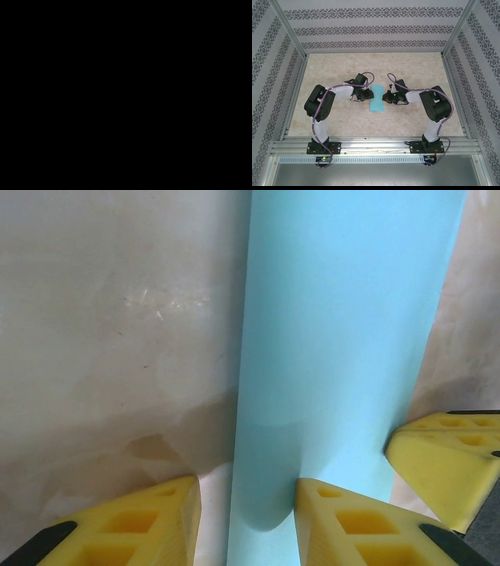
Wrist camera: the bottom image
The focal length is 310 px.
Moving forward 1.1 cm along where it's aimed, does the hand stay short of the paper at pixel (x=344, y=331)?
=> Yes
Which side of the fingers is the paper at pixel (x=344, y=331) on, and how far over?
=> About 3.1 cm right.
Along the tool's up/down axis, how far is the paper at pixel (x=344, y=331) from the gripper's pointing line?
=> 4.3 cm up in the tool frame.
